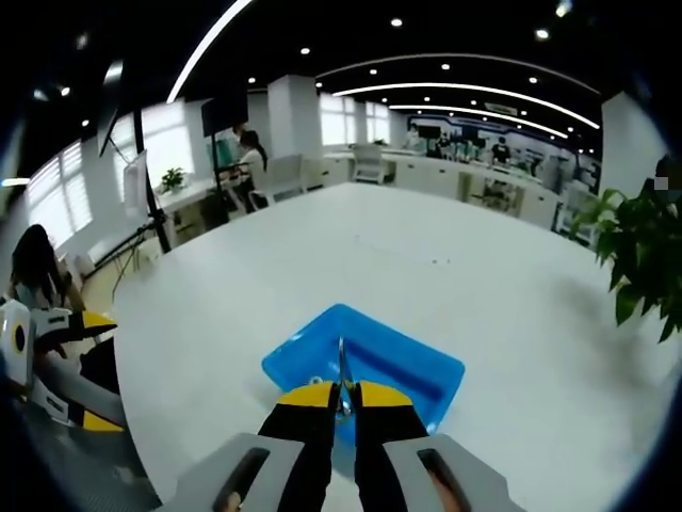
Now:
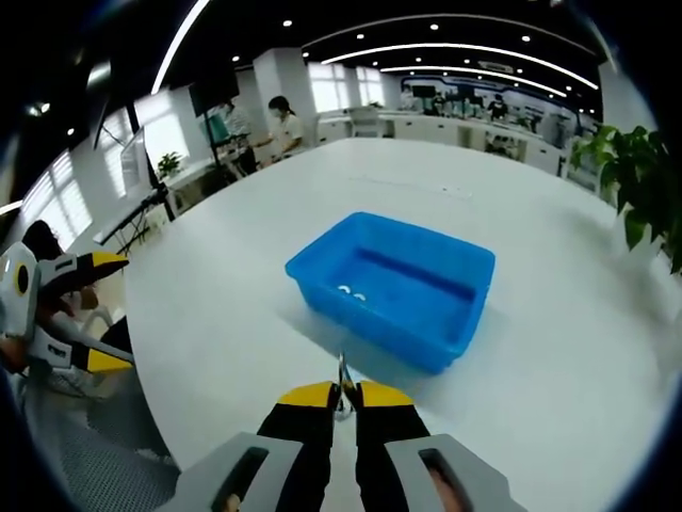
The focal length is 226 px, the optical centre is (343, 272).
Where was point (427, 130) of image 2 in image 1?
[428, 174]
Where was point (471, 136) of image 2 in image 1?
[471, 181]
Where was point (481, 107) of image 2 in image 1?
[483, 149]
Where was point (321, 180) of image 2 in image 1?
[313, 238]
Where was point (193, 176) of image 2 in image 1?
[194, 198]
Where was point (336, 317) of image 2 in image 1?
hidden
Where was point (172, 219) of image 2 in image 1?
[166, 251]
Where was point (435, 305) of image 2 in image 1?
hidden
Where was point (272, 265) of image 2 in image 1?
[254, 338]
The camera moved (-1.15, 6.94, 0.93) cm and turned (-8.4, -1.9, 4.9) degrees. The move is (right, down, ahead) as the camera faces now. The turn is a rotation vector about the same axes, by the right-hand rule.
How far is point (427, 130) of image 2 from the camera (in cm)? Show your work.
Match in image 1: (428, 174)
Lens distortion: too large to triangulate
Depth by eye ≈ 204.2 cm
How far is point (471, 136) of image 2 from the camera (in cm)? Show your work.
Match in image 1: (471, 181)
Lens distortion: too large to triangulate
Depth by eye ≈ 231.0 cm
